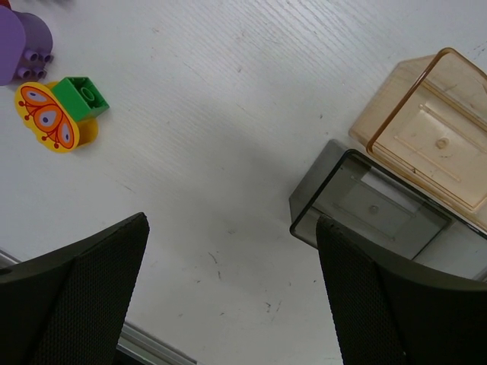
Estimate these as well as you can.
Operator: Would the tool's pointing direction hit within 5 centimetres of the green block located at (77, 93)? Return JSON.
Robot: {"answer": false}
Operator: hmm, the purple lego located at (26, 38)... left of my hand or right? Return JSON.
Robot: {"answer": "left"}
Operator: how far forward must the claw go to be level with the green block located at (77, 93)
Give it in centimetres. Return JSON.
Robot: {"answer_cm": 12.9}
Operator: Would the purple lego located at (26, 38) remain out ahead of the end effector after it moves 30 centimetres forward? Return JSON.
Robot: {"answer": false}
